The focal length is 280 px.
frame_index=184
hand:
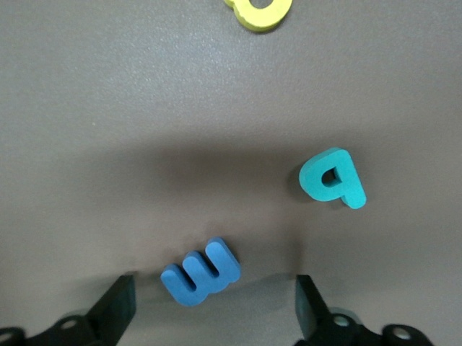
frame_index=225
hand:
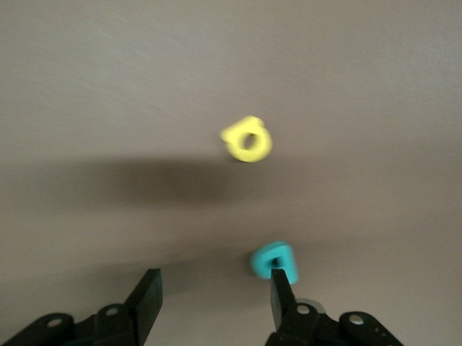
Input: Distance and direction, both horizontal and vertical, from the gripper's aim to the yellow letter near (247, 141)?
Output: 2.0 cm to the right, then 8.3 cm up
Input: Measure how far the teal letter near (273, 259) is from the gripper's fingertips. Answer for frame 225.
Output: 5.2 cm
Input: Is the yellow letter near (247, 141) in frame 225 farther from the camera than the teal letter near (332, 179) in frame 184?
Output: yes
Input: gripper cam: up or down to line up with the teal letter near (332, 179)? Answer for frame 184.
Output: up
